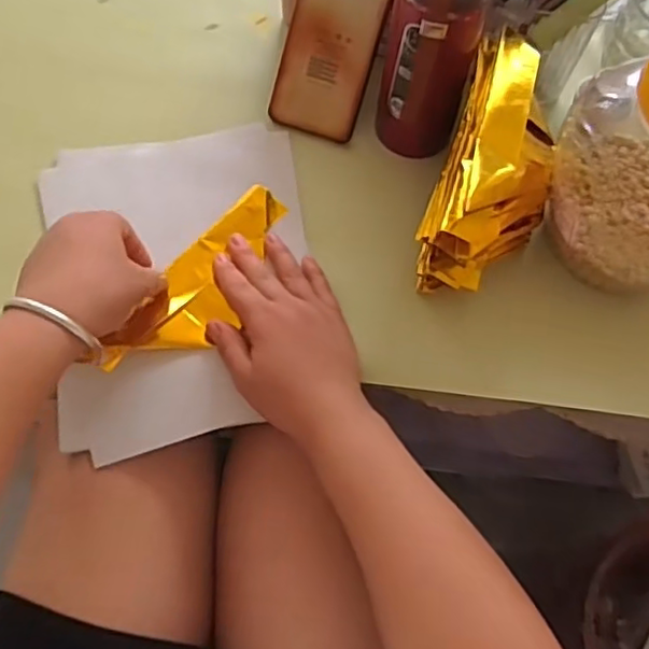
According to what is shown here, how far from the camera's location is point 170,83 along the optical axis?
2.023ft

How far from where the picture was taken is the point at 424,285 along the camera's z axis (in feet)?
1.673

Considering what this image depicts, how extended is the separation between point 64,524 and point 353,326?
247 mm

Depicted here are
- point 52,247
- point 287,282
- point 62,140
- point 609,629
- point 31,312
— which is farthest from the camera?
point 609,629

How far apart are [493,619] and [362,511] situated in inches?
3.67

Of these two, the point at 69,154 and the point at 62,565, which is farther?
the point at 69,154

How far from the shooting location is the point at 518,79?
0.505 meters

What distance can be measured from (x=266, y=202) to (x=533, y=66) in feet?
0.767

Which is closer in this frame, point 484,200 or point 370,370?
point 484,200

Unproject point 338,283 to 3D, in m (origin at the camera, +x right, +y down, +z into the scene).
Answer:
(0.012, -0.034, 0.542)

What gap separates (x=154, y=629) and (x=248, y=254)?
0.262m

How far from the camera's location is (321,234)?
1.797 ft

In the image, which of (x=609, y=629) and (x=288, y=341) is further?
(x=609, y=629)

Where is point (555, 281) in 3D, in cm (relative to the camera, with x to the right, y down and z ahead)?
(18.6, -3.5, 53.2)

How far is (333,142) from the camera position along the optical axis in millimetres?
570

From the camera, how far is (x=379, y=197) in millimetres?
558

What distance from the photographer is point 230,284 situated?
1.641 ft

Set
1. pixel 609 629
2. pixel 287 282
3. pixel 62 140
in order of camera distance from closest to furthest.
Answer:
pixel 287 282
pixel 62 140
pixel 609 629

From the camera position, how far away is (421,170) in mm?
564

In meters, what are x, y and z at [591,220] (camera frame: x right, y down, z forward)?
(0.202, -0.080, 0.496)

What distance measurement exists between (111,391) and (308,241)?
0.187 meters

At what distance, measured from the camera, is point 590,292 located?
52.6 centimetres

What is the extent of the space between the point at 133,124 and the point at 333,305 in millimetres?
267
